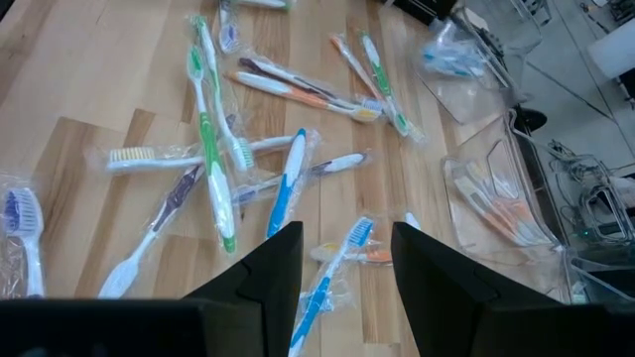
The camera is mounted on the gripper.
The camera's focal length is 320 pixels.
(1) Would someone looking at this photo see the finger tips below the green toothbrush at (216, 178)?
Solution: Yes.
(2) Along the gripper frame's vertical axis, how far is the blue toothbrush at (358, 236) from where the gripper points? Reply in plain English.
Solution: The gripper's vertical error to the blue toothbrush at (358, 236), expressed in its own frame, is 9.3 cm down.
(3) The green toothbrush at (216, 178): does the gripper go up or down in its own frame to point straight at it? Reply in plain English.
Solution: To aim directly at the green toothbrush at (216, 178), the end effector must shift, in its own frame, down.
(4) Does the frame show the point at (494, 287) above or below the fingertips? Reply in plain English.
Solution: In the frame, the point at (494, 287) is below the fingertips.
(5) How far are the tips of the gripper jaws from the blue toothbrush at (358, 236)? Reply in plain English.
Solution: The distance separating the blue toothbrush at (358, 236) from the fingertips is 18.4 cm.
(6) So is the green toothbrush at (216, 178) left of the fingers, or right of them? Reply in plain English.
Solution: To line up with the green toothbrush at (216, 178), the gripper must shift left.
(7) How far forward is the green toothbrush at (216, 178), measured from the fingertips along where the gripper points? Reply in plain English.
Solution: Only counting the approach direction, the green toothbrush at (216, 178) is forward of the fingertip plane by 13.6 cm.
